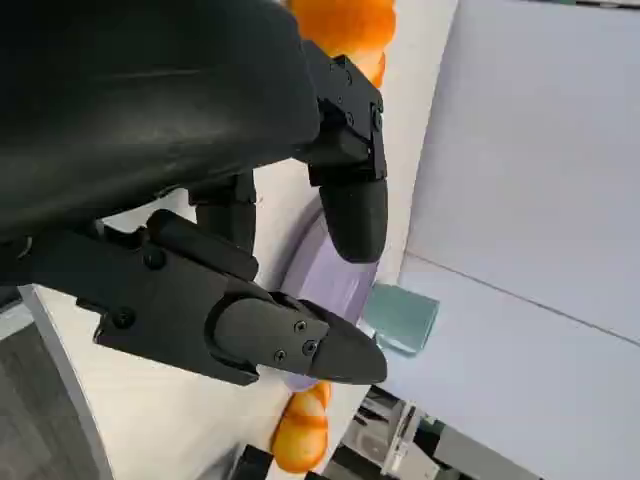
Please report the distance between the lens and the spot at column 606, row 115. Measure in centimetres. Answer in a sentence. Along the camera's viewing axis, the spot at column 606, row 115 is 47.3 centimetres out.
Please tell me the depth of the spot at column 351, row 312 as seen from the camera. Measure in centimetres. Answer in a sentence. The distance between the lens and the spot at column 351, row 312 is 45.7 centimetres.
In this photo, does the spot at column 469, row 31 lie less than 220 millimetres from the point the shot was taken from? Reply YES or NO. NO
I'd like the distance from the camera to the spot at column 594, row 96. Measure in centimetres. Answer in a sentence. In camera coordinates, the spot at column 594, row 96 has a depth of 47.3 centimetres.
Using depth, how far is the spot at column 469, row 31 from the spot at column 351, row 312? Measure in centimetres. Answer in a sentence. The Euclidean distance from the spot at column 469, row 31 to the spot at column 351, row 312 measures 40.1 centimetres.
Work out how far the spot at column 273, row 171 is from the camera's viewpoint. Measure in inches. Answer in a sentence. From the lens, the spot at column 273, row 171 is about 10.3 inches away.
